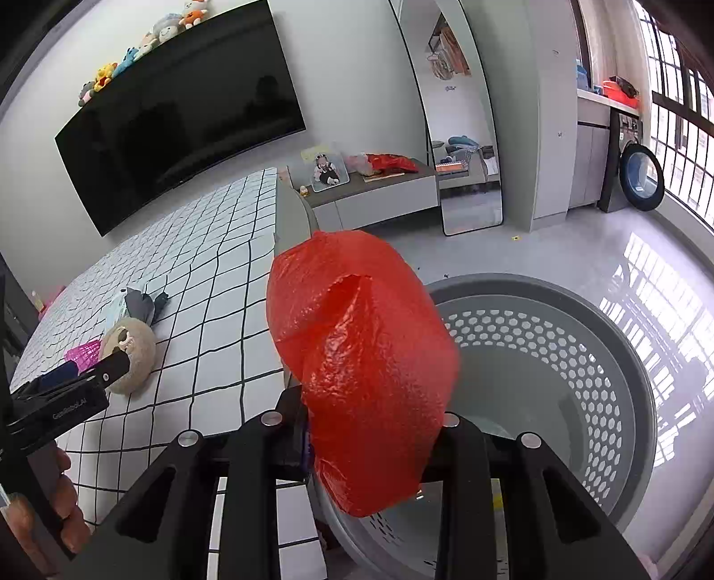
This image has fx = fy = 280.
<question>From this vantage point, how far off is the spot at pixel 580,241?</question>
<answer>1.23 m</answer>
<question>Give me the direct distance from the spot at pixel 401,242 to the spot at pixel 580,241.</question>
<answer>1.13 m</answer>
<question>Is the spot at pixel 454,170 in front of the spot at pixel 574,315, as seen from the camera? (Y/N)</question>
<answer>N</answer>
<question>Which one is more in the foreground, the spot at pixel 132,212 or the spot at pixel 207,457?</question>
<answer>the spot at pixel 207,457</answer>
